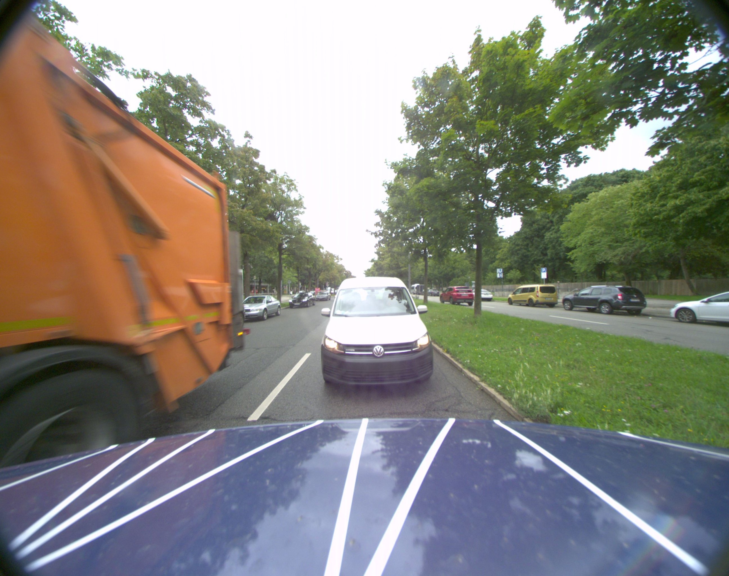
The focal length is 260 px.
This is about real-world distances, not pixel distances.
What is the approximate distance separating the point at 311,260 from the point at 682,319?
2534cm

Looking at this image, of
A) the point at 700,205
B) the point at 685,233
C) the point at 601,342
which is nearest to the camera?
the point at 601,342

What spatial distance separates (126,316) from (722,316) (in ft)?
57.3

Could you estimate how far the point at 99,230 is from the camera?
6.14 ft

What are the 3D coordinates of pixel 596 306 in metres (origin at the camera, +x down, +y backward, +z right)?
(0.90, -15.24, 13.73)

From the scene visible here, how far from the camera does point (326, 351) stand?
12.1 feet

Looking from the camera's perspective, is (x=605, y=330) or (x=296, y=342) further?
(x=605, y=330)

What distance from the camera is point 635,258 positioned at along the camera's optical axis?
2953cm

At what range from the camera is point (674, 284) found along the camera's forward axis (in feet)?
92.9

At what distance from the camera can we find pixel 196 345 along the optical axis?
3115 millimetres

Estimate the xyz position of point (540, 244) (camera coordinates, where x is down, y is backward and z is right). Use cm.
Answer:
(-958, -5283, 3609)

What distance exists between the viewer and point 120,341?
2.05m

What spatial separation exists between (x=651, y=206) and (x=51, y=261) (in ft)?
80.5

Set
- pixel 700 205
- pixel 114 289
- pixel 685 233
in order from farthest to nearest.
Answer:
pixel 685 233
pixel 700 205
pixel 114 289

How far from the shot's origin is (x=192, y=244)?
126 inches

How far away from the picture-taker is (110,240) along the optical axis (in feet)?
6.50

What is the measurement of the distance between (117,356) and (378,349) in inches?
106

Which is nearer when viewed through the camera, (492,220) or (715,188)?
(492,220)

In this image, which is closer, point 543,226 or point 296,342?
point 296,342

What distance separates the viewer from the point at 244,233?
20.6 metres

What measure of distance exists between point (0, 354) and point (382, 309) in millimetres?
4791

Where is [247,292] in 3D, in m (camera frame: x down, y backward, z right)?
(0.08, -18.59, -8.58)

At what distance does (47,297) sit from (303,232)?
2439cm
